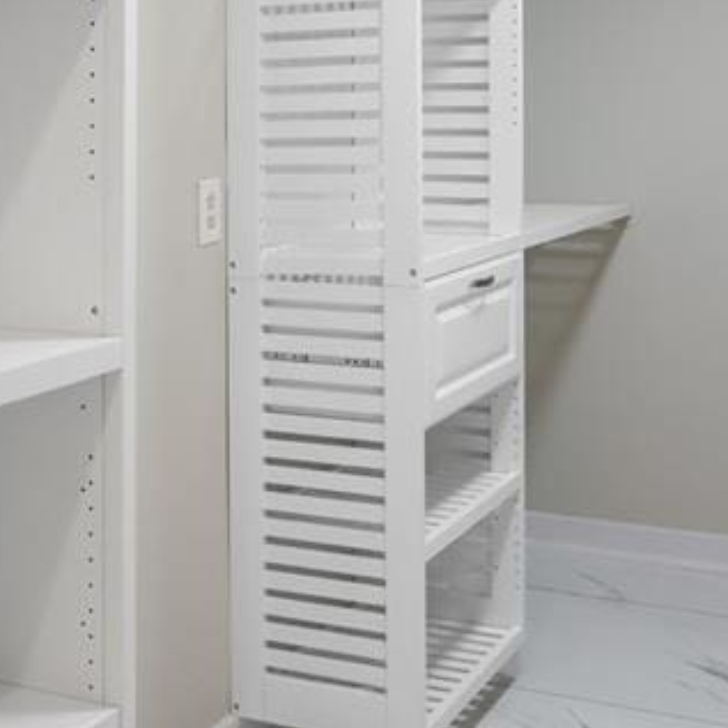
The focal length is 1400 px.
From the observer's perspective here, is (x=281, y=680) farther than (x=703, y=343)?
No

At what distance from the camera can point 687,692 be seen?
3.32 meters

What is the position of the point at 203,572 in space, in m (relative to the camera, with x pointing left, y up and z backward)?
(0.31, -0.40, -2.75)

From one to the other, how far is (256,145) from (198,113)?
0.13 metres

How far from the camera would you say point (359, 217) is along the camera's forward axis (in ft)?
8.62

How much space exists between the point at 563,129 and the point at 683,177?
0.39 m

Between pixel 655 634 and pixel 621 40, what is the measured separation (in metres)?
1.69

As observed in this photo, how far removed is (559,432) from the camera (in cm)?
433

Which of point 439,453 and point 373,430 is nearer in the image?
point 373,430

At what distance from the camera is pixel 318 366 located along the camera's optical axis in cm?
270

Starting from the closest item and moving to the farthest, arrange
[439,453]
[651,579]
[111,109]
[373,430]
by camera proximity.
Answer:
[111,109] < [373,430] < [439,453] < [651,579]

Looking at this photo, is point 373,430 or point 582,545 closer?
point 373,430

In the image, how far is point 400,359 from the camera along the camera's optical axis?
2614 mm

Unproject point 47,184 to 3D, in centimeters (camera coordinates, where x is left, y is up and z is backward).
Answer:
(37, 21, -160)

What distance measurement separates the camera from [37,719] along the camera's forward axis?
63.1 inches

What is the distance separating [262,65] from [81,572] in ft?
4.33

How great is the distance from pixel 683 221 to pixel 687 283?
182 millimetres

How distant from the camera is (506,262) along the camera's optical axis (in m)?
3.07

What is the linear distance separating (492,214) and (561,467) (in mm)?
1412

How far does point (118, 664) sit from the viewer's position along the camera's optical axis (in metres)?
1.64

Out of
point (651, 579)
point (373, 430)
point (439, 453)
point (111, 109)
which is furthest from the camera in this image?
point (651, 579)

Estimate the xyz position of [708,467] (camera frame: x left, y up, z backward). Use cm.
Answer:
(-101, -30, -415)

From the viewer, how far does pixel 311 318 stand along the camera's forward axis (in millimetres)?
2685
